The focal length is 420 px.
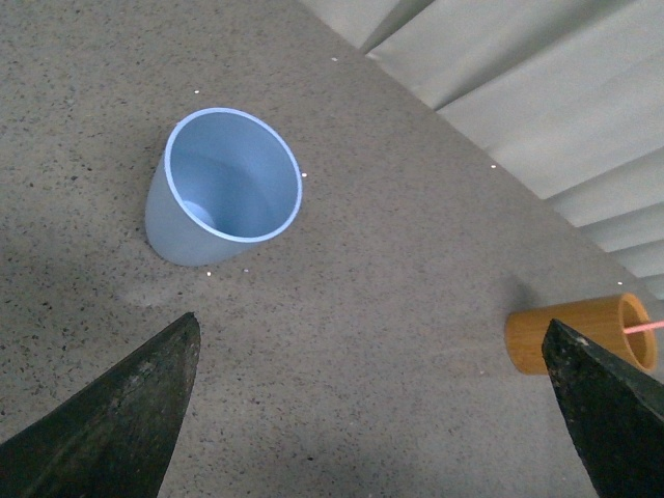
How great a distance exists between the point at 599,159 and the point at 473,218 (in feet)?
0.684

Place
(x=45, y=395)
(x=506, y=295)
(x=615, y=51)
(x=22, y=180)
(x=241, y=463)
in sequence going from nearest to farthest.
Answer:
(x=45, y=395) → (x=22, y=180) → (x=241, y=463) → (x=615, y=51) → (x=506, y=295)

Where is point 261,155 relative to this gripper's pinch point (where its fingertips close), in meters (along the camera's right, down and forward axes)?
(-0.052, -0.083, 0.155)

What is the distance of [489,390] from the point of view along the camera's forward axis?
45.7 centimetres

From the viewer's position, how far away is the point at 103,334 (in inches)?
9.97

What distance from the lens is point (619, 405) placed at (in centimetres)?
7.6

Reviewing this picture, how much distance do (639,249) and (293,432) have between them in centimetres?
75.6

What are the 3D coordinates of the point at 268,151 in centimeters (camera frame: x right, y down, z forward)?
(-3.9, -6.3, 25.2)

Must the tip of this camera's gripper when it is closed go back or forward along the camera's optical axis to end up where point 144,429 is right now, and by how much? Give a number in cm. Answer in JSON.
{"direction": "back", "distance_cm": 2.5}

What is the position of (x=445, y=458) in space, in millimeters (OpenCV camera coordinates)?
(109, 193, 392)

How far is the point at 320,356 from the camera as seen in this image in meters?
0.343

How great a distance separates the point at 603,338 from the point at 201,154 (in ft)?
1.394

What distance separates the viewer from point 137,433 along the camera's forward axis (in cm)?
7.4

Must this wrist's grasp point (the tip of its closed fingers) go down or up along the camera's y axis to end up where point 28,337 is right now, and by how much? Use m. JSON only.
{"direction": "down", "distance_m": 0.025}

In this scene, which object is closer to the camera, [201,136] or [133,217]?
[201,136]

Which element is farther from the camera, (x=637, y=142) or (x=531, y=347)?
(x=637, y=142)

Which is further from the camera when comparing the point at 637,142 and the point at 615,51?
the point at 637,142

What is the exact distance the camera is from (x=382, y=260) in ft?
1.364

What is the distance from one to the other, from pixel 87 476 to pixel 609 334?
484mm

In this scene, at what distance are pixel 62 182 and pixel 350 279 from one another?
0.235 m

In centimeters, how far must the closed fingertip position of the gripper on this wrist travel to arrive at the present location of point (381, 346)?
29.2

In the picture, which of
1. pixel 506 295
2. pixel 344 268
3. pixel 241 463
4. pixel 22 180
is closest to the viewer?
pixel 22 180

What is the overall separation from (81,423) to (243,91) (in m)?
0.354

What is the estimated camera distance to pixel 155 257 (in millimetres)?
285

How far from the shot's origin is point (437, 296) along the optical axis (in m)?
0.450

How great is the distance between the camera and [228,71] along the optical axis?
14.50 inches

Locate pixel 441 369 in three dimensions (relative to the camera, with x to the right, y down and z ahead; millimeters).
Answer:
(112, 117, 422)
